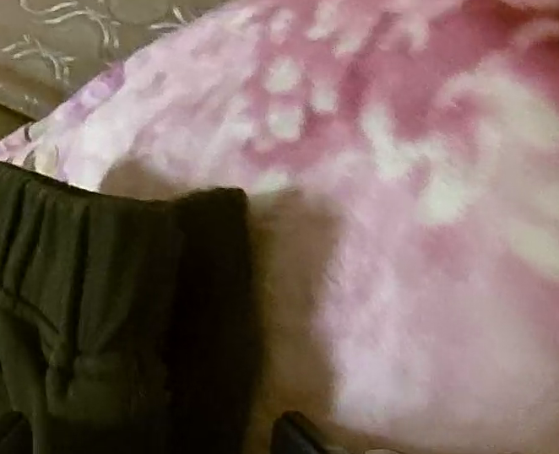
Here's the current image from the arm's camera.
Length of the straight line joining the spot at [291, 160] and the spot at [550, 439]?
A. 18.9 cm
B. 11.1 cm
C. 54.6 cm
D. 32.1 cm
B. 11.1 cm
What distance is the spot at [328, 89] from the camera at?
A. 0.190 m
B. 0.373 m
A. 0.190 m
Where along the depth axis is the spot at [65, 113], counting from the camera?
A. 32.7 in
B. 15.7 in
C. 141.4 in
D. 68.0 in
B. 15.7 in
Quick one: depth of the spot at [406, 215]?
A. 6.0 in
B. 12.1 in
A. 6.0 in
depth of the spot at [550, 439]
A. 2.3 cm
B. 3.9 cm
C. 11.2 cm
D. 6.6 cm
C. 11.2 cm
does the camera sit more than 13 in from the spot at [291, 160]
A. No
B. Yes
A. No
